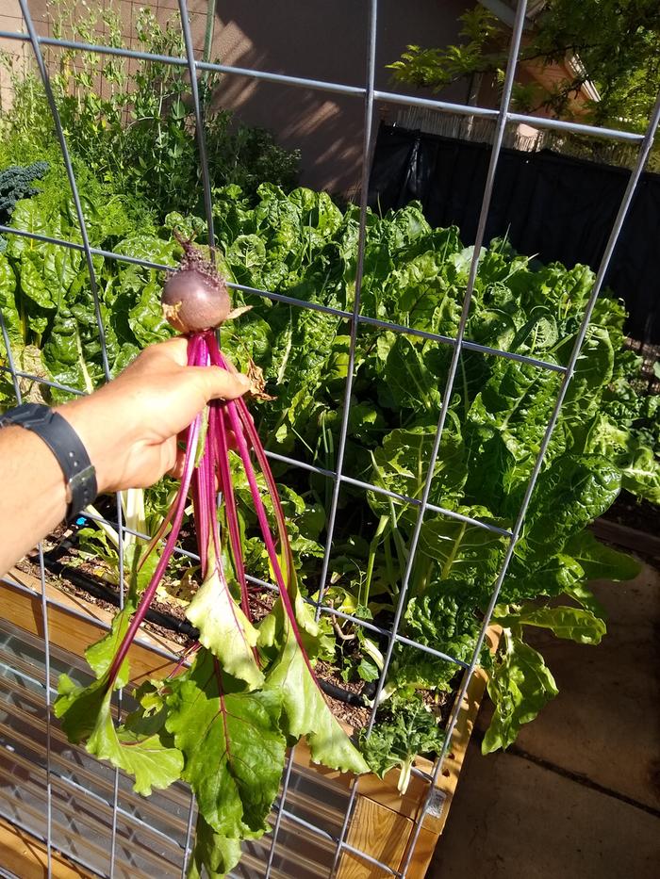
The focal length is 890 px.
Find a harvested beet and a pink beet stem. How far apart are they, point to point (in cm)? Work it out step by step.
Harvested beet: at (195, 294), depth ~ 67.8 cm
Pink beet stem: at (164, 556), depth ~ 71.7 cm
Gap in the image plane ~ 20.6 cm
Depth gap = 71.7 - 67.8 = 3.9 cm
Total distance = sqrt(gap in the image plane**2 + depth gap**2) = sqrt(20.6**2 + 3.9**2) = 21.0 cm
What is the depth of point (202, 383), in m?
0.686
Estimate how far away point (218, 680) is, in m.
0.777
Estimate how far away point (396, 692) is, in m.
1.063
